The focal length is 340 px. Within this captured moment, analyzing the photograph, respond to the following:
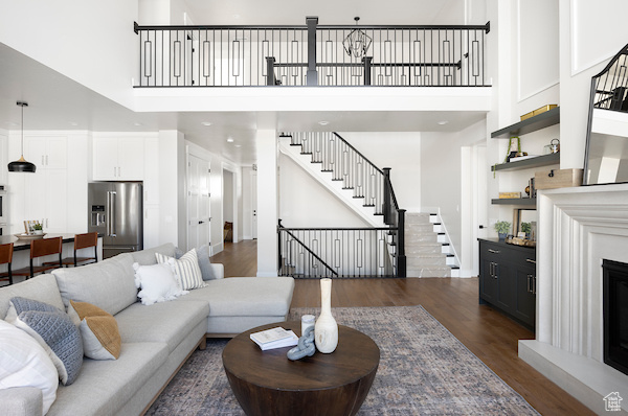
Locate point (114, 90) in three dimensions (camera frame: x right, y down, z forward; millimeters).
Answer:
(-2589, -1529, 4363)

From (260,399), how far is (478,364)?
2023 mm

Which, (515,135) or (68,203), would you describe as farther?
(68,203)

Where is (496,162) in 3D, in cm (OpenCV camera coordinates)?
(253, -63, 466)

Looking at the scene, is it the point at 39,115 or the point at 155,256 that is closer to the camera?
the point at 155,256

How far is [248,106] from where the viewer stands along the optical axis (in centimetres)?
479

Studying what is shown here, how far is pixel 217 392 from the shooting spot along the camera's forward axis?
94.0 inches

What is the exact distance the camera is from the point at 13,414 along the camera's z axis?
4.01 feet

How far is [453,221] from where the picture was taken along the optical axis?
643 centimetres

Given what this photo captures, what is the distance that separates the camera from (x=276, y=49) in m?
8.76

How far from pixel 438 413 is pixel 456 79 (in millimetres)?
6073

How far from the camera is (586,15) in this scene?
9.07ft

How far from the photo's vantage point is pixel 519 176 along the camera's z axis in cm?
451

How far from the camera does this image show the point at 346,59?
887 cm

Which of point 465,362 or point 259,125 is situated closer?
point 465,362

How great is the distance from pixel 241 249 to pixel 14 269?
570cm

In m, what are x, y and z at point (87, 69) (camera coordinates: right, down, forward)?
(-2.60, -1.59, 3.86)

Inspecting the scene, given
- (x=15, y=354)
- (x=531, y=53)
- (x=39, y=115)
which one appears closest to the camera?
(x=15, y=354)

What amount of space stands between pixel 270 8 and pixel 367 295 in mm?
6025

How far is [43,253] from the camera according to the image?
4.00 meters

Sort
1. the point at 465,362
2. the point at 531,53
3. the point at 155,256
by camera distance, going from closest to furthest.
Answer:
the point at 465,362 → the point at 155,256 → the point at 531,53

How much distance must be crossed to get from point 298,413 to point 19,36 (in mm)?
3805

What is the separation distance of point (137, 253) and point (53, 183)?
4.15 metres
